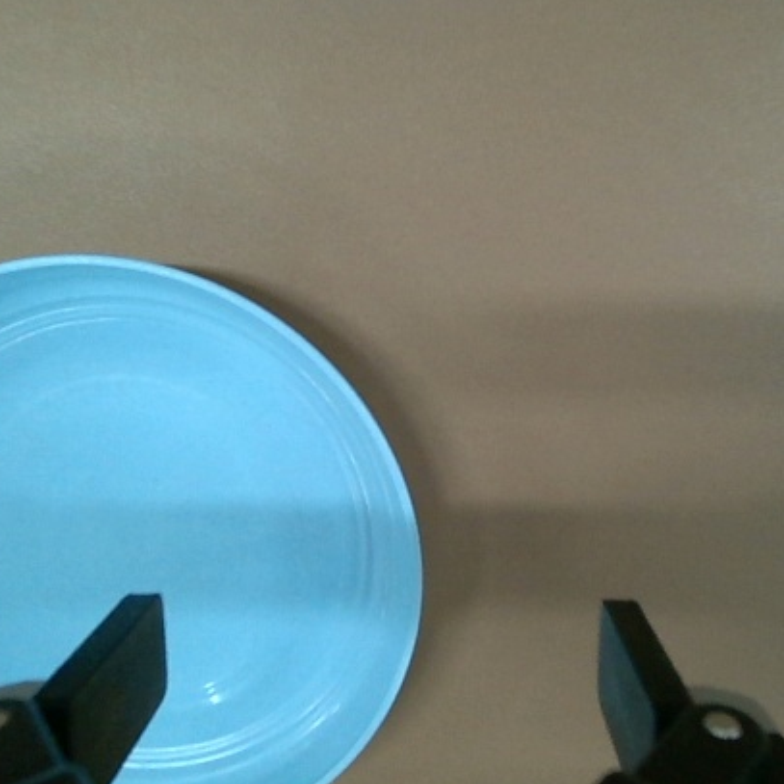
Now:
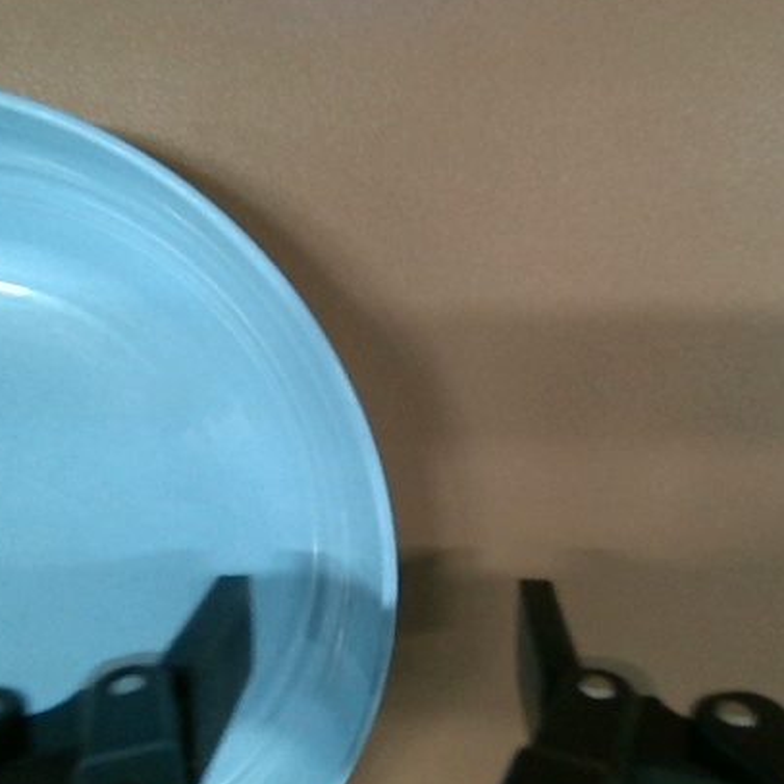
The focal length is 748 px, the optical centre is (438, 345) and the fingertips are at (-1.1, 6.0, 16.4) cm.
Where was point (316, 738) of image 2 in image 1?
[392, 625]
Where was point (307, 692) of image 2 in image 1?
[382, 595]
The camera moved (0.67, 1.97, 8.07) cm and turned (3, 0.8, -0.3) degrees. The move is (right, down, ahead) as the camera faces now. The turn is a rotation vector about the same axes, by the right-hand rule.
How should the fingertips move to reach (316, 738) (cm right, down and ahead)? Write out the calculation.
Match in image 1: (392, 625)
Lens distortion: small
Corrected for the turn = (392, 625) rotated by (-3, -0.8, 0.3) degrees = (379, 671)
Shift in y = 671 - 738 = -67 px
Pixels from centre = 671 - 345 = 326 px
Depth = (focal length · move down - pixels from centre · move ahead) / shift = (748 · 1.97 - 326 · 8.07) / (-67) = (1473.56 - 2630.82) / (-67) = -1157.26 / (-67) = 17.3 cm
Right of the camera = (x - centre x) · depth / focal length = (316 - 438) · 17.3 / 748 = -2.8 cm
Down from the camera = (y - centre y) · depth / focal length = (738 - 345) · 17.3 / 748 = 9.1 cm
From the fingertips = (right, down, depth) - fingertips = (-2.8, 9.1, 17.3) - (-1.1, 6.0, 16.4) = (-1.7, 3.1, 0.9) cm
If I closed now, would that point be between the fingertips? no
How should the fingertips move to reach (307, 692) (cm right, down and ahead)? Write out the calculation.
Match in image 1: (382, 595)
Lens distortion: small
Corrected for the turn = (382, 595) rotated by (-3, -0.8, 0.3) degrees = (369, 639)
Shift in x = 369 - 307 = 62 px
Pixels from centre = 369 - 438 = -69 px
Depth = (focal length · move right - pixels from centre · move ahead) / shift = (748 · 0.67 - (-69) · 8.07) / 62 = (501.16 - (-556.83)) / 62 = 1057.99 / 62 = 17.1 cm
Right of the camera = (x - centre x) · depth / focal length = (307 - 438) · 17.1 / 748 = -3.0 cm
Down from the camera = (y - centre y) · depth / focal length = (692 - 345) · 17.1 / 748 = 7.9 cm
From the fingertips = (right, down, depth) - fingertips = (-3.0, 7.9, 17.1) - (-1.1, 6.0, 16.4) = (-1.9, 1.9, 0.7) cm
If I closed now, would that point be between the fingertips? no
